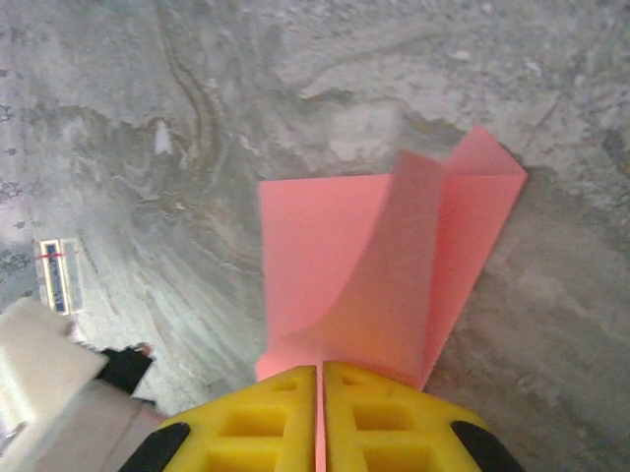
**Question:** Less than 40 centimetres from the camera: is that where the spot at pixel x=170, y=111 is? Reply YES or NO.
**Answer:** YES

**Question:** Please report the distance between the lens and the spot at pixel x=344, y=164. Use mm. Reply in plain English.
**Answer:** From the lens, the spot at pixel x=344, y=164 is about 109 millimetres away.

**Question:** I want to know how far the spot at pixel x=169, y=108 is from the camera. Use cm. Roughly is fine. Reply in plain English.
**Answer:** The spot at pixel x=169, y=108 has a depth from the camera of 19 centimetres.

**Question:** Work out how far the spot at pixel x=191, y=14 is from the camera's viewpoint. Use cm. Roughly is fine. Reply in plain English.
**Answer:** From where the picture was taken, the spot at pixel x=191, y=14 is about 16 centimetres away.

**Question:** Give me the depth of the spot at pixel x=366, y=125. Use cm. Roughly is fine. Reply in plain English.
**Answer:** The distance between the lens and the spot at pixel x=366, y=125 is 10 centimetres.

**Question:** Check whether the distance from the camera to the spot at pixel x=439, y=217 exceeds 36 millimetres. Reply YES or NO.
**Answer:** YES

